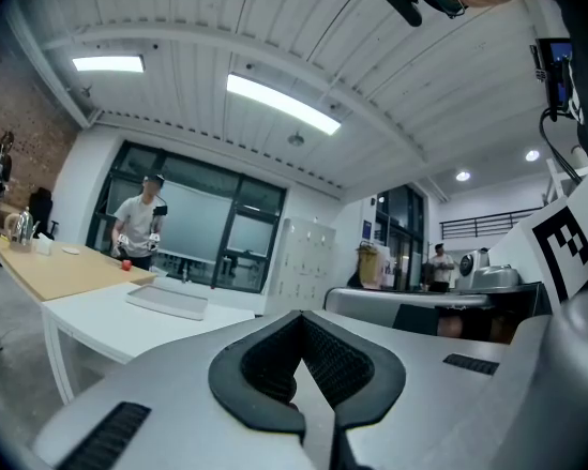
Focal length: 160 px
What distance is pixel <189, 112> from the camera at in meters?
I'd say 1.9 metres.

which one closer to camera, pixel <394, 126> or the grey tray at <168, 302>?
Going with the grey tray at <168, 302>.

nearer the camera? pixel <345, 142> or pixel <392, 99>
Looks like pixel <392, 99>.

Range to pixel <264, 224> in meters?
The camera is 3.2 metres from pixel <264, 224>.

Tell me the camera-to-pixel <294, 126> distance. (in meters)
Roughly 2.0 metres.

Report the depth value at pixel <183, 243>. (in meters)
That's 2.6 metres.

